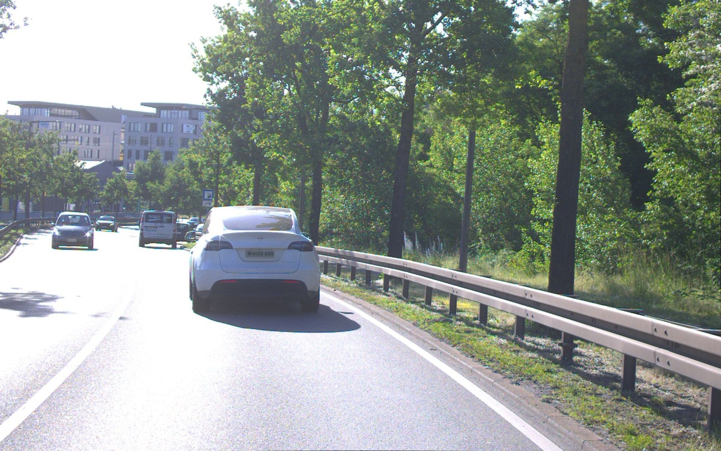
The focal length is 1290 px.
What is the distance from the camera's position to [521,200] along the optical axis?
43998 millimetres

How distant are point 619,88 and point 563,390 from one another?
4194 centimetres

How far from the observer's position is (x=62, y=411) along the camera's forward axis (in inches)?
382

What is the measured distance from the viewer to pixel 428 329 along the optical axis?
16.1 metres

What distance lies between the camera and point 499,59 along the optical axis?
23.9 m

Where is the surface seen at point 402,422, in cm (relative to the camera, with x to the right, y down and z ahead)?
(32, 145, 933)

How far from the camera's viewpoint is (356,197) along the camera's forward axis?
57361 millimetres

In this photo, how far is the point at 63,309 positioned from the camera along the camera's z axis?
19629mm

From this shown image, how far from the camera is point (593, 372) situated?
38.7ft

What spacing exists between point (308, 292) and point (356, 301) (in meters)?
3.65

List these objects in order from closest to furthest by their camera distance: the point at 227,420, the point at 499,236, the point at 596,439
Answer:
1. the point at 596,439
2. the point at 227,420
3. the point at 499,236

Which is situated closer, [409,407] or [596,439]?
[596,439]

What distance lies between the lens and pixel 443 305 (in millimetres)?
20087

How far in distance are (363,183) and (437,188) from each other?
12.2 feet

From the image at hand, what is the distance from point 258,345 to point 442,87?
46.1 feet

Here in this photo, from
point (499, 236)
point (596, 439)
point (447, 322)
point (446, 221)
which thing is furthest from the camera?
point (446, 221)

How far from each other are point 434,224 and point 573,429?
4574 centimetres

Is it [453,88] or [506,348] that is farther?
[453,88]

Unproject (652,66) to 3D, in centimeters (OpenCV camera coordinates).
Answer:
(1144, -596, 5010)

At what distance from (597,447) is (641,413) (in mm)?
1384

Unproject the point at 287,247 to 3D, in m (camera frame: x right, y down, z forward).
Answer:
(-1.01, 0.37, 18.31)

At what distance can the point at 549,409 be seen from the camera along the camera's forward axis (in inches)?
382
